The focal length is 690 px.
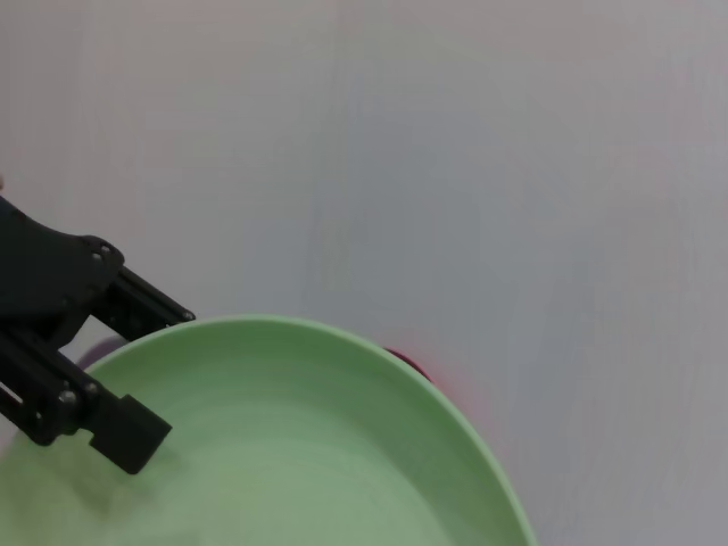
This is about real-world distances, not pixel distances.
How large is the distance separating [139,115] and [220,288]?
0.619 feet

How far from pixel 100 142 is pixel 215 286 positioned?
0.192m

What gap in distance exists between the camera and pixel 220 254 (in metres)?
0.660

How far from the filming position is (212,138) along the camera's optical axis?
0.660 meters

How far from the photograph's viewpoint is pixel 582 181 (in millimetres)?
481

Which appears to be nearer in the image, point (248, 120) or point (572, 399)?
point (572, 399)

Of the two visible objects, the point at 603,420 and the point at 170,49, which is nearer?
the point at 603,420

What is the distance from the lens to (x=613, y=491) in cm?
43.9

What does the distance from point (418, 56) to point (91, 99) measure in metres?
0.353

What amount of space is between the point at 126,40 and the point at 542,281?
0.469 m

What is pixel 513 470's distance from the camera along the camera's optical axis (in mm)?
482

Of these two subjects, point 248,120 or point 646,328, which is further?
point 248,120

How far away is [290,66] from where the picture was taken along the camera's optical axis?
614mm

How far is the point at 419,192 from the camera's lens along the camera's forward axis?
55.5 centimetres

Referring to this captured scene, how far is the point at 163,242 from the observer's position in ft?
2.256

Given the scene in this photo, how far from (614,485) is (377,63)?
0.370 meters

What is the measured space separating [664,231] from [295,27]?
357 millimetres

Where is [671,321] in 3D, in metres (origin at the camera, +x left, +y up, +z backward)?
(-0.188, -0.029, -0.436)

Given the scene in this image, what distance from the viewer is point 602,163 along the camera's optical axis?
1.557ft

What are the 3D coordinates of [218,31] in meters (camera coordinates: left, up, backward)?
(0.141, 0.224, -0.639)

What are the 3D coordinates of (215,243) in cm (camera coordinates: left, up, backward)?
(15.0, 2.9, -66.2)
